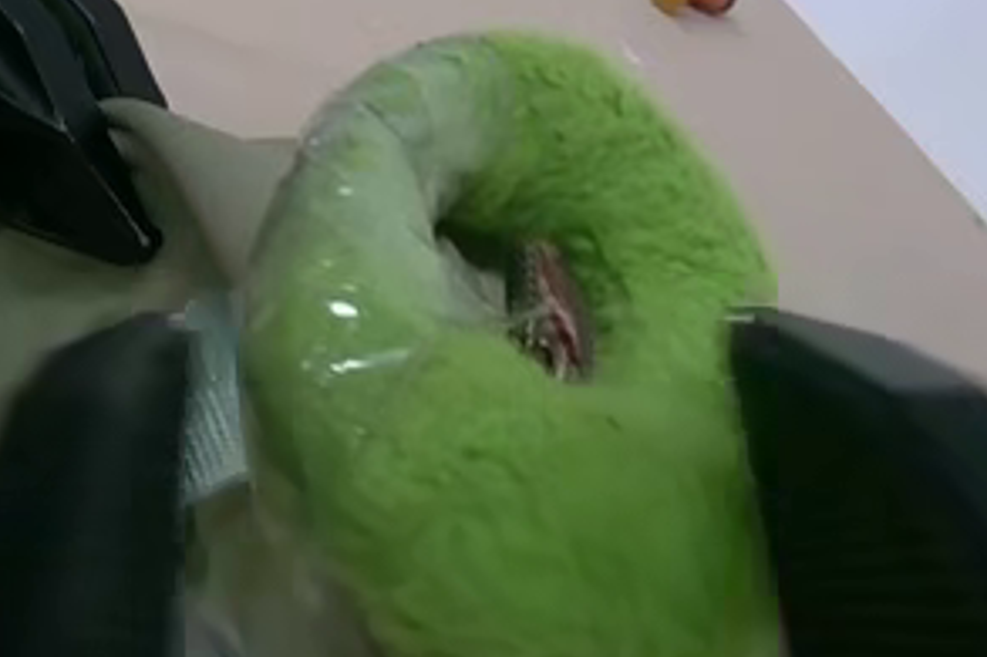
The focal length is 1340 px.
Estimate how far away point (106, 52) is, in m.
0.16
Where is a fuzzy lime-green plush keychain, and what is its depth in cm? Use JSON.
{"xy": [506, 463], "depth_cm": 9.4}
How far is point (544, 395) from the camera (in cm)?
9.9
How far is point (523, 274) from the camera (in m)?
0.12
